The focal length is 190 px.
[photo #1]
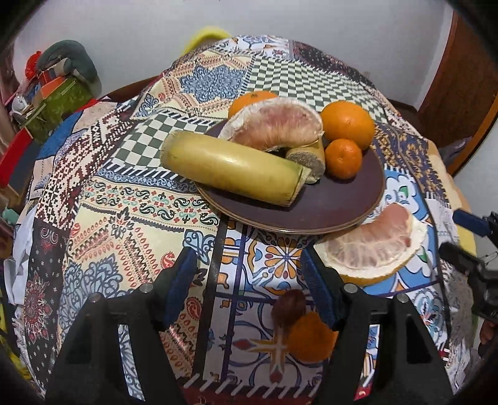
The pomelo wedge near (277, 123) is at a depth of 14.6 cm.
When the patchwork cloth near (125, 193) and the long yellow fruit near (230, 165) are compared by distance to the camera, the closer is the long yellow fruit.
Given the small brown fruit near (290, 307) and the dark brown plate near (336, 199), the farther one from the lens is the dark brown plate.
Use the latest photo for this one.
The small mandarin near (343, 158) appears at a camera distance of 14.9 cm.
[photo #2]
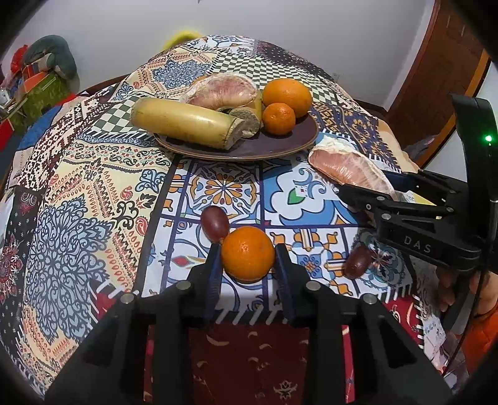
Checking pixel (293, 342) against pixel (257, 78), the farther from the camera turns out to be pixel (257, 78).
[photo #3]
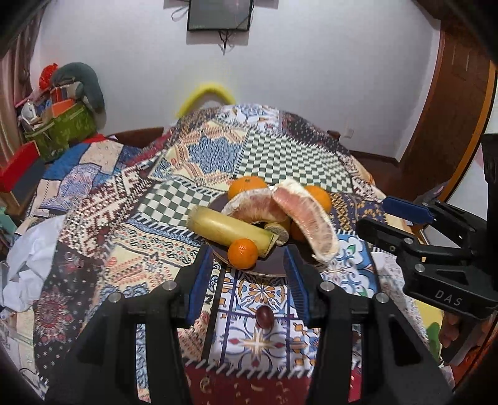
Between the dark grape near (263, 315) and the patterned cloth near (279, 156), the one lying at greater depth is the patterned cloth.
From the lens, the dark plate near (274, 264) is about 22.6 cm away.
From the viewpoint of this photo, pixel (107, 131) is 121.8 cm away.
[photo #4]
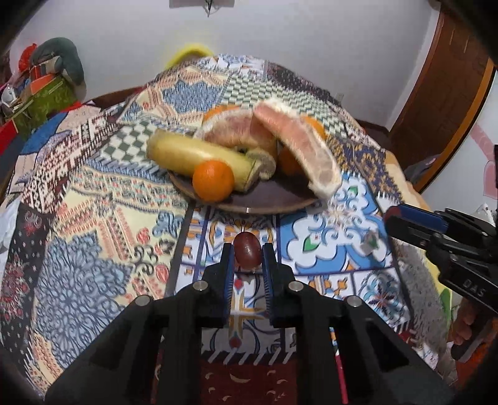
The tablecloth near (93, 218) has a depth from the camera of 13.8 cm.
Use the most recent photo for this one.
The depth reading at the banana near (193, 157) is 16.1 cm.
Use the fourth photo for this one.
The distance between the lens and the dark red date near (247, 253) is 12.3 cm.
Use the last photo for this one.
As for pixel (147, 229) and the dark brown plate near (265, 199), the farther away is the dark brown plate near (265, 199).
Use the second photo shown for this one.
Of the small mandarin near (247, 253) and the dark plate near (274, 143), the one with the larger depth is the dark plate.
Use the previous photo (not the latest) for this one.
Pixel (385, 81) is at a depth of 114.8 cm.
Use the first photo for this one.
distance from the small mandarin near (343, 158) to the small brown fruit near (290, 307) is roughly 12.5 cm
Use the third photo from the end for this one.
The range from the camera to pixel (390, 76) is 127.6 cm.
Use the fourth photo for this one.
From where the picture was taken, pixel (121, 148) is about 20.2 cm away.
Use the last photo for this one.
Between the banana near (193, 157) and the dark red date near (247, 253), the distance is 9.5 cm.
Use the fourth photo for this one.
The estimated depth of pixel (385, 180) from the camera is 27.2 cm.
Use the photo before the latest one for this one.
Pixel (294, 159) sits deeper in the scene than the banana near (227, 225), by 22.5 cm.
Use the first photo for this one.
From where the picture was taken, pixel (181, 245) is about 13.4 cm away.
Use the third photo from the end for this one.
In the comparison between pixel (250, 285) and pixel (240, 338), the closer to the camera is pixel (240, 338).
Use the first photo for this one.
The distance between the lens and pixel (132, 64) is 89.9 cm.
